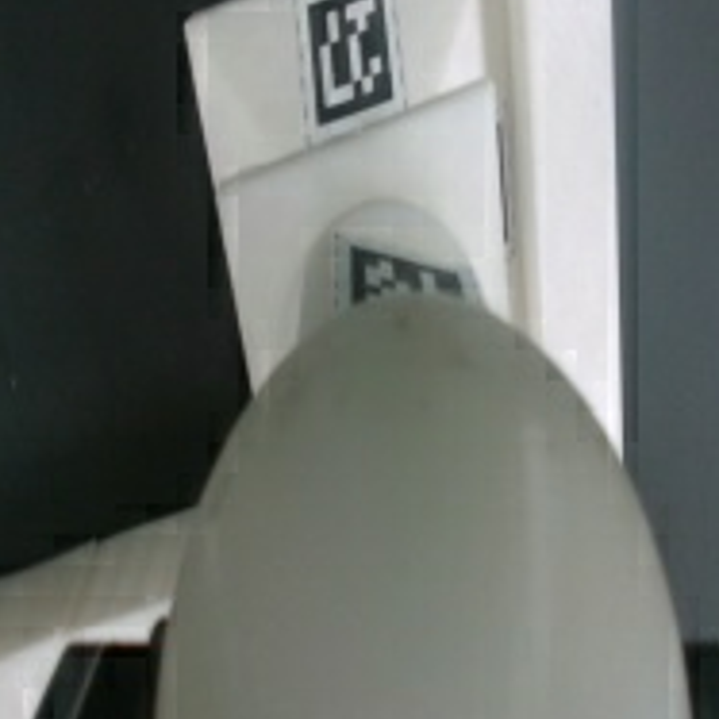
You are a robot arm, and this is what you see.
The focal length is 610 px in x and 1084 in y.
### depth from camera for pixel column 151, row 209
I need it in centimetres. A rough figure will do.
19 centimetres.

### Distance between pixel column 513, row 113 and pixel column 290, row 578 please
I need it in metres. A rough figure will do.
0.12 metres.

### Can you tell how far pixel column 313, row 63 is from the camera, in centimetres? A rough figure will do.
16 centimetres.

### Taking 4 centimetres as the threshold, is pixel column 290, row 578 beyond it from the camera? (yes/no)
Yes.

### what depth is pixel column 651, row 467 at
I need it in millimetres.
208 millimetres.

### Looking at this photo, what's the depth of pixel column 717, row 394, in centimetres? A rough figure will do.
20 centimetres.

